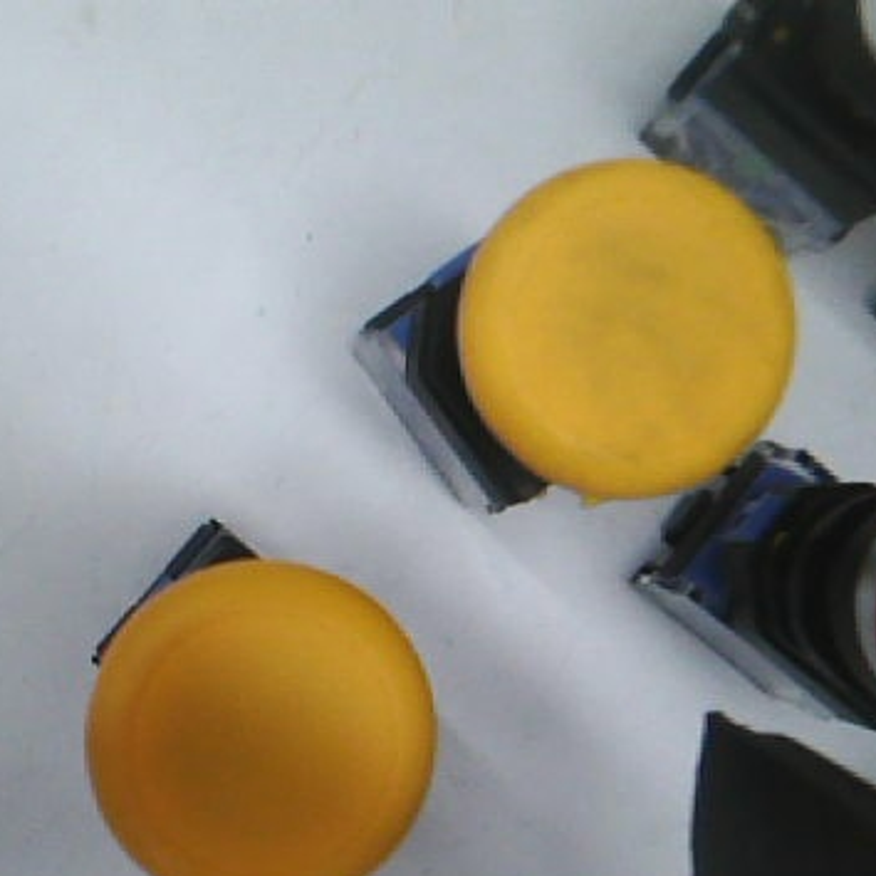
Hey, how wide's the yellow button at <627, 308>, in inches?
1.5 in
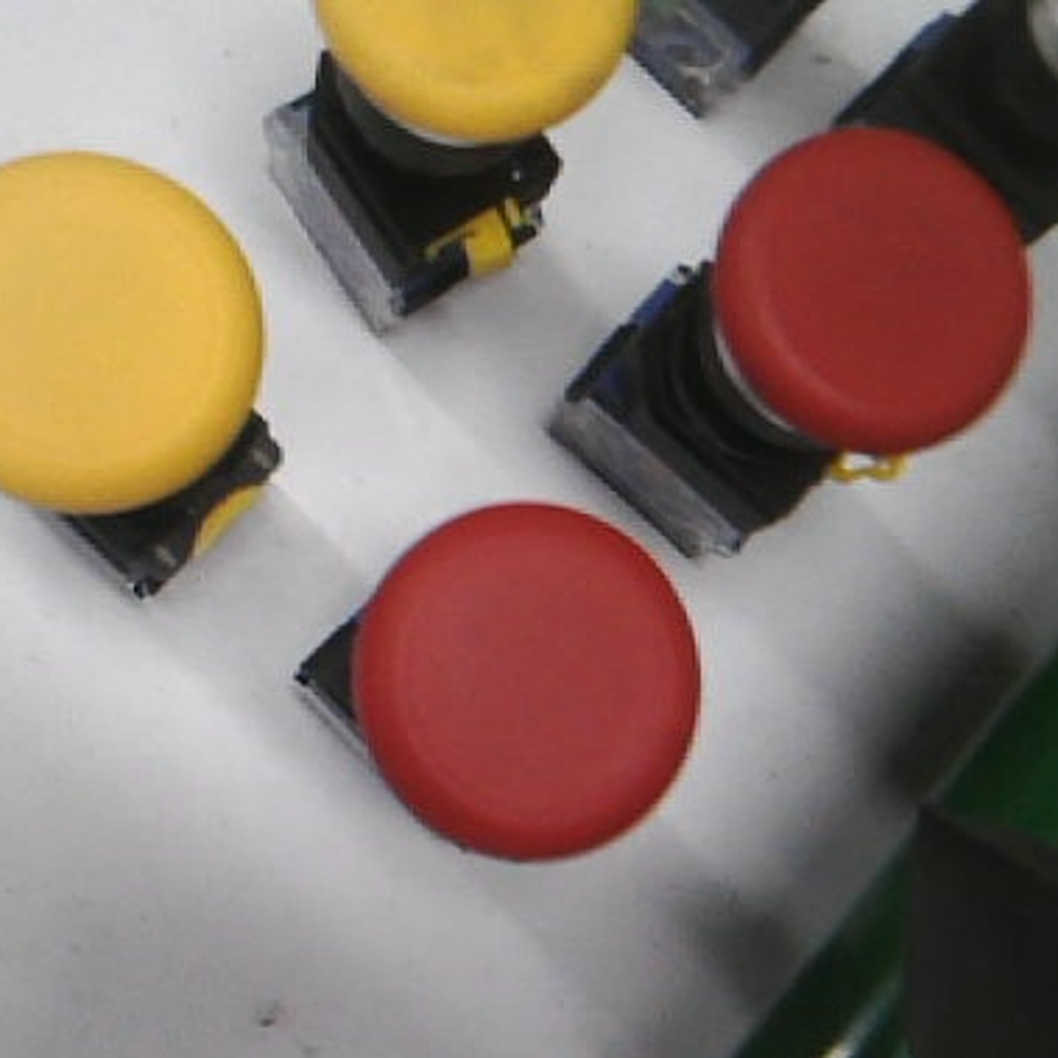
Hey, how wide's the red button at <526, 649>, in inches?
1.5 in
